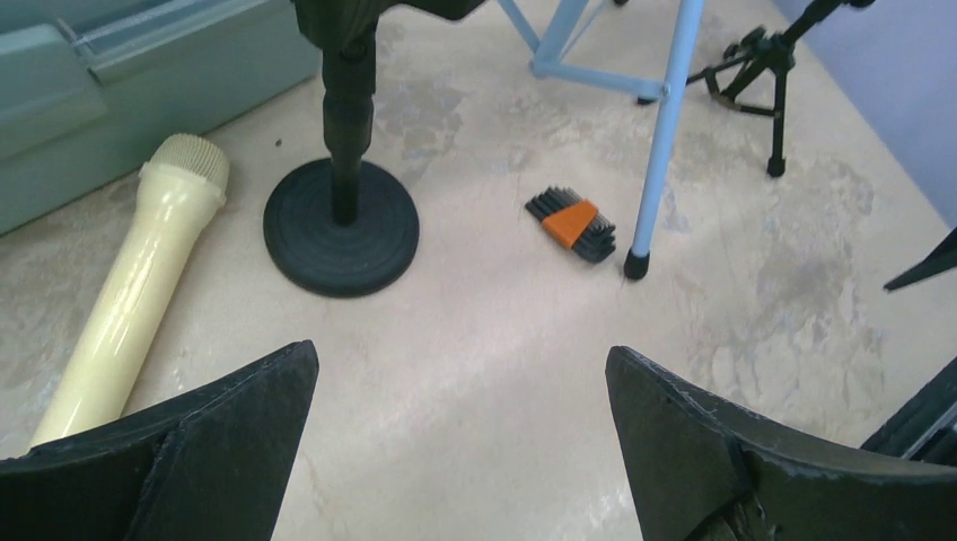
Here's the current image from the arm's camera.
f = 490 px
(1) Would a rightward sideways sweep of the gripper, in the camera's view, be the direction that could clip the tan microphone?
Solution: no
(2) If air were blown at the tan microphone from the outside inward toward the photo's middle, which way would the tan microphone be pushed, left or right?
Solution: right
